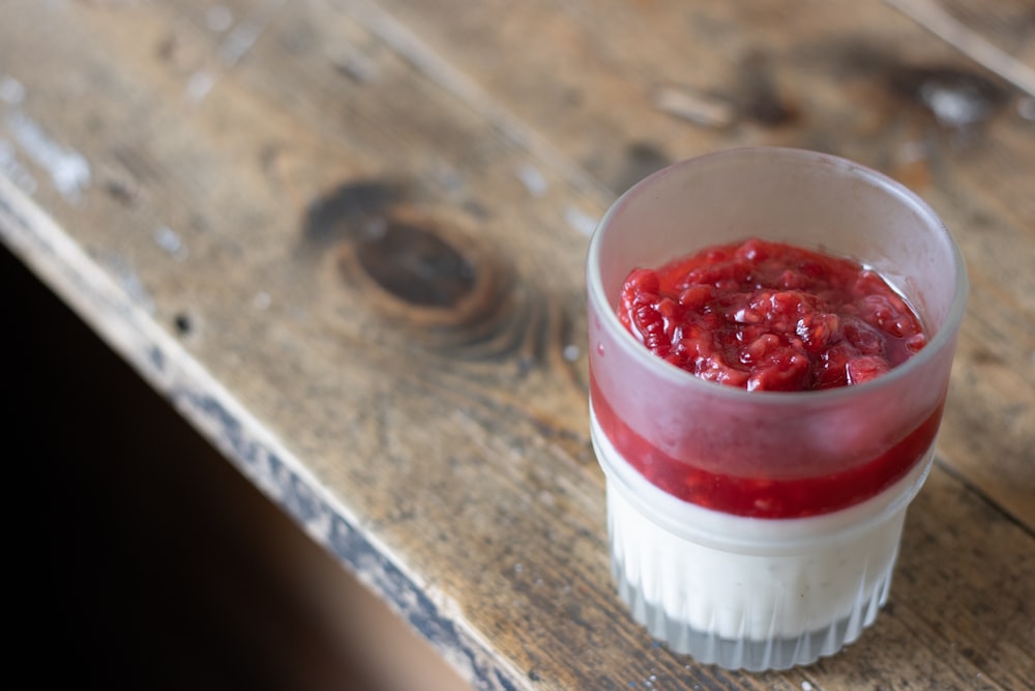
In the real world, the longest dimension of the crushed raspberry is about 0.065 metres.
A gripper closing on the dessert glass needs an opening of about 0.076 metres.
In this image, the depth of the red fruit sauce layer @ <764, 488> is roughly 0.393 metres.
